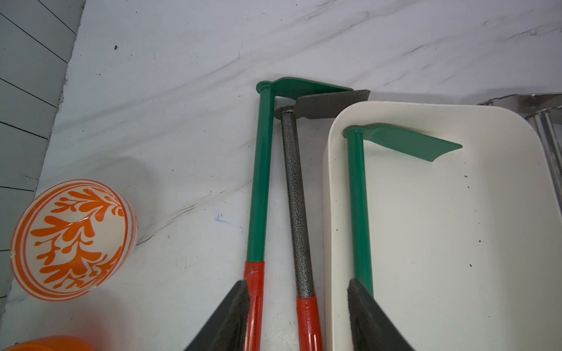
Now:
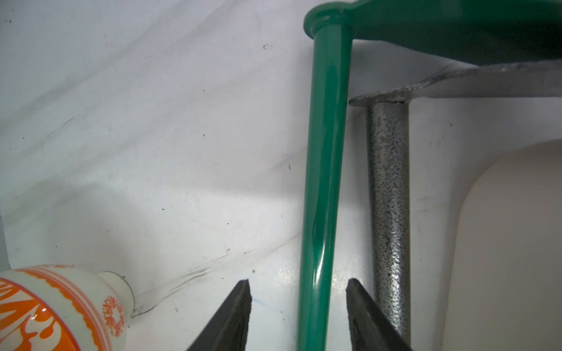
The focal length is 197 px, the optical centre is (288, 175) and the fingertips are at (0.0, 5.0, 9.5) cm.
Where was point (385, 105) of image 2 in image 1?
[285, 114]
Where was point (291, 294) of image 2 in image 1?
[247, 215]
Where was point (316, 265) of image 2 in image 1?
[260, 194]
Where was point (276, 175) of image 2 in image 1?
[241, 150]
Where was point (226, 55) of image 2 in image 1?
[221, 98]
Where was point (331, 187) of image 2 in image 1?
[266, 155]
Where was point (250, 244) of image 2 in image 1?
[224, 187]
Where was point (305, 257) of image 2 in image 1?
[254, 190]
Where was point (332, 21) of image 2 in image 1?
[266, 87]
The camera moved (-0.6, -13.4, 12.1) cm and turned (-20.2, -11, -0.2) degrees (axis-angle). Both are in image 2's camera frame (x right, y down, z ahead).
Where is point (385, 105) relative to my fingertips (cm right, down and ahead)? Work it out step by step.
In image 1: (285, 114)
Lens distortion: small
Corrected for the turn = (285, 114) rotated by (20.2, 11, 0.2) degrees = (327, 22)
Disparity in y = 22 - 105 = -83 px
Pixels from centre = 22 - 175 = -153 px
Depth = (focal length * move down - pixels from centre * move ahead) / disparity = (197 * (-13.4) - (-153) * 12.1) / (-83) = (-2639.8 - (-1851.3)) / (-83) = -788.5 / (-83) = 9.5 cm
Right of the camera: about 4.7 cm
Down from the camera: about -3.2 cm
Offset = (right, down, depth) - fingertips = (4.7, -3.2, 9.5) - (0.0, 5.0, 9.5) = (4.7, -8.2, 0.0) cm
Would closing now pinch that exact spot? no
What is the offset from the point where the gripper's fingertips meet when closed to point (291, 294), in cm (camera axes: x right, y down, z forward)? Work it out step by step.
In image 1: (247, 215)
Lens distortion: small
Corrected for the turn = (247, 215) rotated by (20.2, 11, 0.2) degrees = (286, 144)
Disparity in y = 144 - 294 = -150 px
Pixels from centre = 144 - 175 = -31 px
Depth = (focal length * move down - pixels from centre * move ahead) / disparity = (197 * (-13.4) - (-31) * 12.1) / (-150) = (-2639.8 - (-375.1)) / (-150) = -2264.7 / (-150) = 15.1 cm
Right of the camera: about 0.2 cm
Down from the camera: about 8.6 cm
Offset = (right, down, depth) - fingertips = (0.2, 8.6, 15.1) - (0.0, 5.0, 9.5) = (0.2, 3.6, 5.6) cm
Would closing now pinch that exact spot? no
